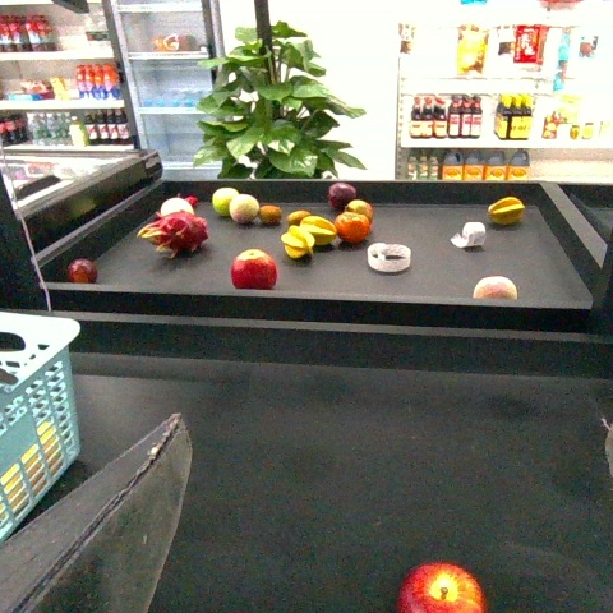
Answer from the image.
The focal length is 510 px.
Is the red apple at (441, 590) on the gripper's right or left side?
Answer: Right.
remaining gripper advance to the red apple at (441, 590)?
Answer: 7 inches.
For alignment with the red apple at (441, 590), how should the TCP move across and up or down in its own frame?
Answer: 3 inches right; 14 inches down.
